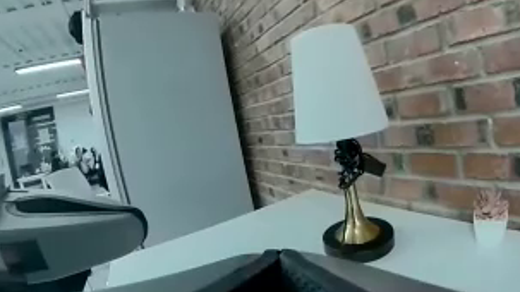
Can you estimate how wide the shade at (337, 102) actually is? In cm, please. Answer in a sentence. From the image, the width of the shade at (337, 102) is estimated at 12 cm.
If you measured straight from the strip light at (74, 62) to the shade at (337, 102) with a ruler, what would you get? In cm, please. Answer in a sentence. A straight line from the strip light at (74, 62) to the shade at (337, 102) would be 417 cm long.
